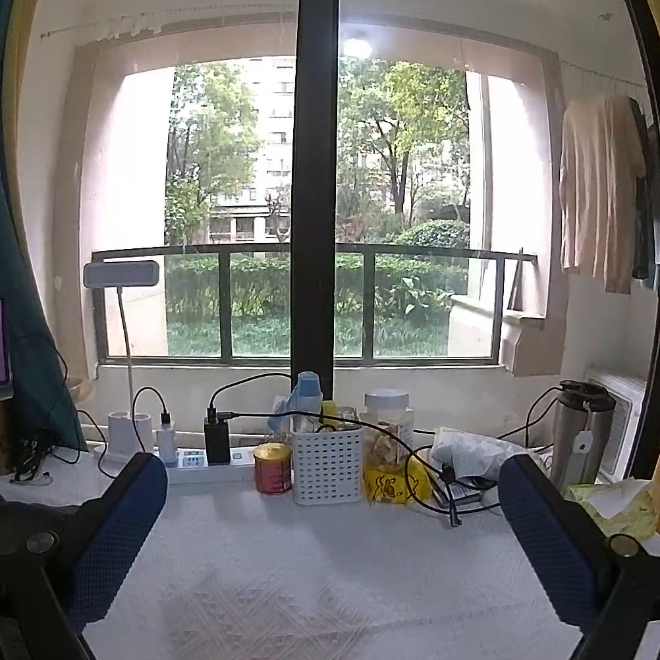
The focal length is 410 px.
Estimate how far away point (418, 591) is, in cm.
35.9
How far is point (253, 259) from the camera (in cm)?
164.9
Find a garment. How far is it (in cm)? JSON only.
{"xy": [601, 165], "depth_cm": 113.1}
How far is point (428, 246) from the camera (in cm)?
176.2
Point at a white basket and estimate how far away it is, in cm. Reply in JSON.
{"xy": [327, 459], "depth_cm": 52.2}
